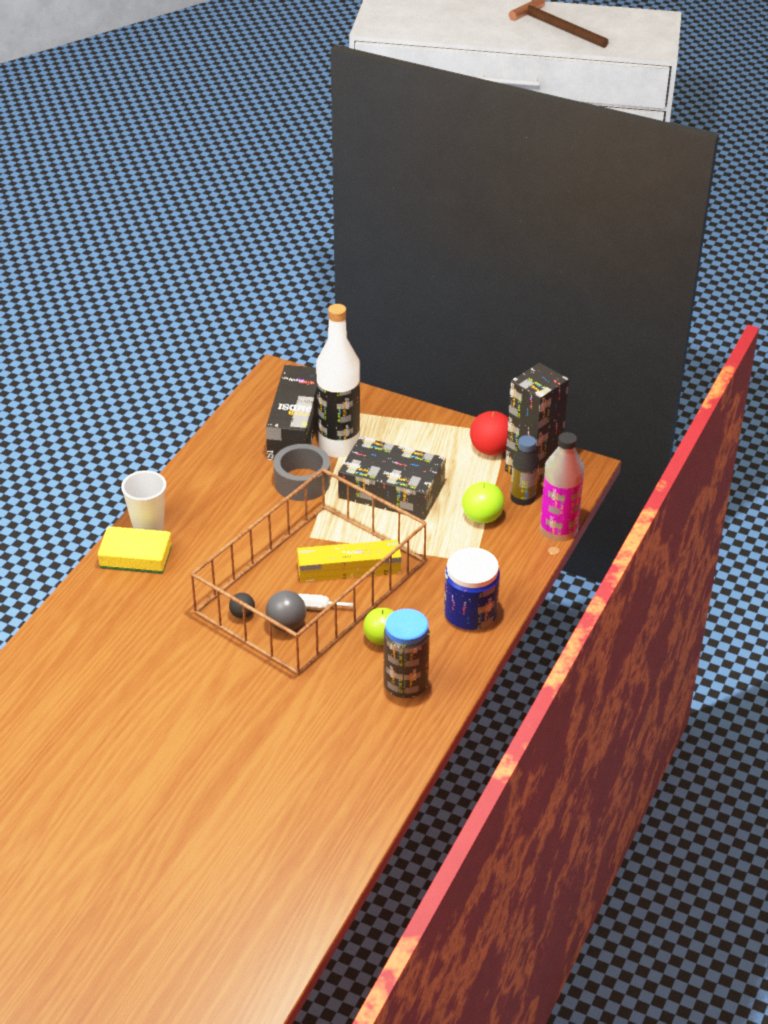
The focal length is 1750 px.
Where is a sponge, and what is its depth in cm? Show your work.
Position in the image: (135, 550)
Edge pixels: (100, 547), (169, 553)
Size in pixels = √((169 - 100)² + (553 - 547)²) = 69 px
Physical size ≈ 11.7 cm
Distance = focal length · physical size / size in pixels = 1750 · 11.7 / 69 = 296.7 cm
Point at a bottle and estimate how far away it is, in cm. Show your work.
Position in the image: (562, 491)
Edge pixels: (544, 485), (581, 488)
Size in pixels = √((581 - 544)² + (488 - 485)²) = 37 px
Physical size ≈ 6.2 cm
Distance = focal length · physical size / size in pixels = 1750 · 6.2 / 37 = 293.2 cm
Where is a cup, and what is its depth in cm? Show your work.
Position in the image: (145, 500)
Edge pixels: (144, 471), (144, 529)
Size in pixels = 529 - 471 = 58 px
Physical size ≈ 10.0 cm
Distance = focal length · physical size / size in pixels = 1750 · 10.0 / 58 = 301.7 cm
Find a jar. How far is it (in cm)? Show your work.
Position in the image: (471, 589)
Edge pixels: (469, 629), (474, 548)
Size in pixels = √((474 - 469)² + (629 - 548)²) = 81 px
Physical size ≈ 13.2 cm
Distance = focal length · physical size / size in pixels = 1750 · 13.2 / 81 = 285.2 cm
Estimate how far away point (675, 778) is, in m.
3.417
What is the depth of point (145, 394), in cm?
431.8
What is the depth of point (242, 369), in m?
4.396
